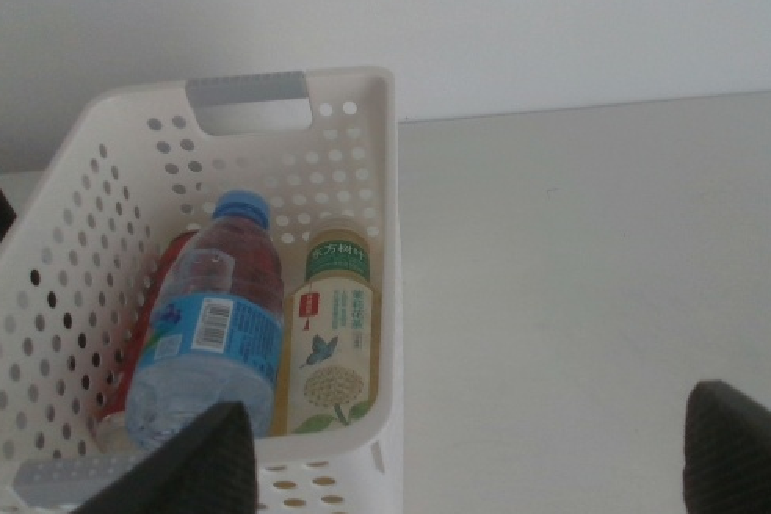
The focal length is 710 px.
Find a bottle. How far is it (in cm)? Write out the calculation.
Pixel: (209, 362)
Edge pixels: (152, 313), (281, 331)
Size in pixels = √((281 - 152)² + (331 - 313)²) = 130 px
True size ≈ 6.1 cm
Distance from the camera = focal length × true size / size in pixels = 710 × 6.1 / 130 = 33.3 cm
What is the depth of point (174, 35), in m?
0.57
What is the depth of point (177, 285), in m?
0.35
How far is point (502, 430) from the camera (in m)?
0.40
